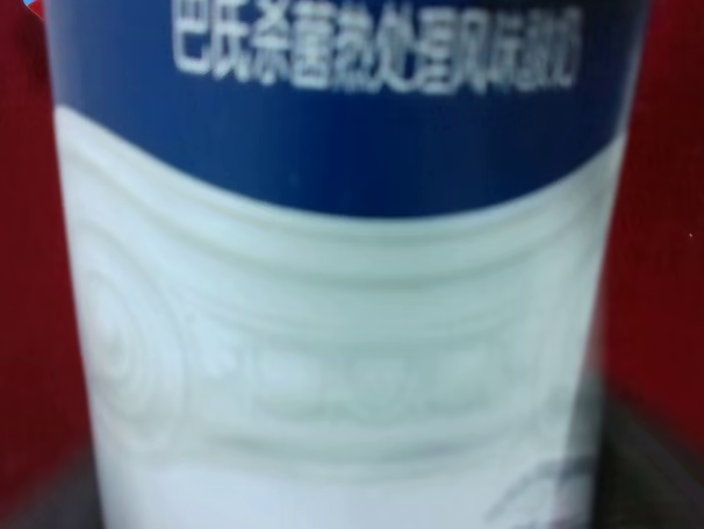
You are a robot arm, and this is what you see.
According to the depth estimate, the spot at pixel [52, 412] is thirty-nine centimetres from the camera.
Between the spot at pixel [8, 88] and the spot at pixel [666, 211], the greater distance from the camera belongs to the spot at pixel [8, 88].
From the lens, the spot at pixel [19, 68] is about forty-four centimetres away.
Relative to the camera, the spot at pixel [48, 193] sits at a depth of forty-two centimetres.
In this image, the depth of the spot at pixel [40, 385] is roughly thirty-nine centimetres.
